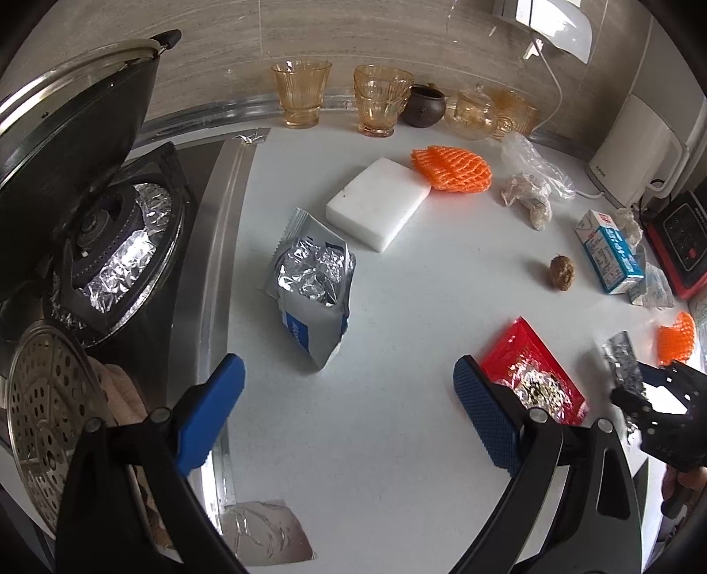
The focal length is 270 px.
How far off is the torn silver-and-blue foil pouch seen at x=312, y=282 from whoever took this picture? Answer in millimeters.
157 mm
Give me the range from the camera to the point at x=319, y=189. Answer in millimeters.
254 mm
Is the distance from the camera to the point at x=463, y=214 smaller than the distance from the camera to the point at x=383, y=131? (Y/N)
Y
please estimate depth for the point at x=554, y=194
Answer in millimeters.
285 mm
